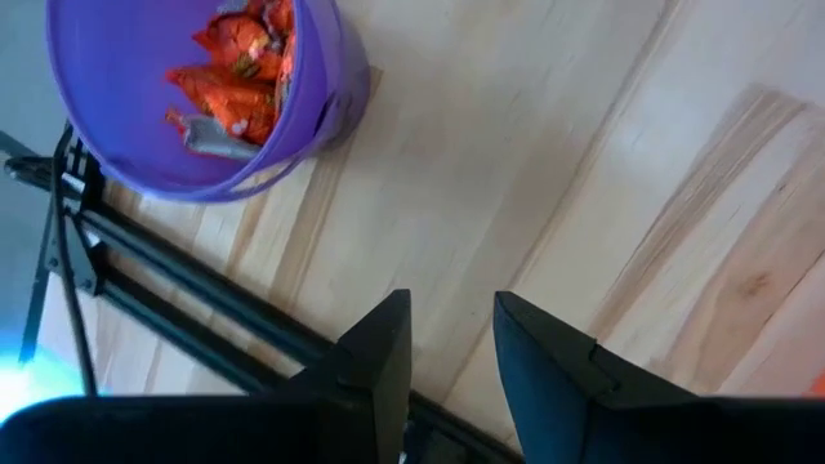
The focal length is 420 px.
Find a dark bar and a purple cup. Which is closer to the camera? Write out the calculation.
Dark bar: at (187, 334), depth: about 35.4 cm
Purple cup: at (119, 40), depth: about 23.2 cm
Compare the depths: 23.2 < 35.4
Closer to the camera: purple cup
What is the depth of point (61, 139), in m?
0.34
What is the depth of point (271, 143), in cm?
18.6
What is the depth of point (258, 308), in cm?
33.2
